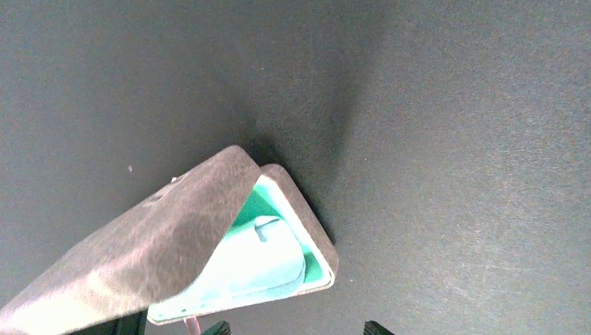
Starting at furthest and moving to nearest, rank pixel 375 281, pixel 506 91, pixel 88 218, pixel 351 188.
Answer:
pixel 88 218
pixel 375 281
pixel 351 188
pixel 506 91

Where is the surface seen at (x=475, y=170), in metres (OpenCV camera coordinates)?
(0.075, 0.001, 0.122)

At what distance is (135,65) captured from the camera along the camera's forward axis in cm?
15.2

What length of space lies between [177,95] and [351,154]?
9.1cm

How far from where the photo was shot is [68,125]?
0.614ft

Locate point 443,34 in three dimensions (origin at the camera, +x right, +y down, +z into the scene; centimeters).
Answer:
(5.3, -4.7, 10.5)

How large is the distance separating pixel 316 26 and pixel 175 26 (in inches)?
2.56

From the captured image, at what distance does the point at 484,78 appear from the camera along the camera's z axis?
107 millimetres

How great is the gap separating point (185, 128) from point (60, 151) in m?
0.108

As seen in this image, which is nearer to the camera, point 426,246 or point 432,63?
point 432,63

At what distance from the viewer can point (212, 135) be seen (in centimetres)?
15.6

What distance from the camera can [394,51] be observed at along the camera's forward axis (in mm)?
112

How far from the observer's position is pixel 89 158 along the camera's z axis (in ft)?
0.639

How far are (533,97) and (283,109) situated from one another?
95mm

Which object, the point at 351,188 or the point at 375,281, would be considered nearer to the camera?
the point at 351,188

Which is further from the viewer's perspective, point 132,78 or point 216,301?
point 216,301

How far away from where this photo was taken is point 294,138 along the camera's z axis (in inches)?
5.58

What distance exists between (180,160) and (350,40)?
11.1 cm

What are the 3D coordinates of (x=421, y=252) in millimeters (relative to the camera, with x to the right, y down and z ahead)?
(63, 41, 147)

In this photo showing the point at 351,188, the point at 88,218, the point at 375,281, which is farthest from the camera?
the point at 88,218

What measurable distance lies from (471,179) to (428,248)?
0.041 meters

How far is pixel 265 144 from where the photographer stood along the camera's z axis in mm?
148

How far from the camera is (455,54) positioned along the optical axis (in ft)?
0.350
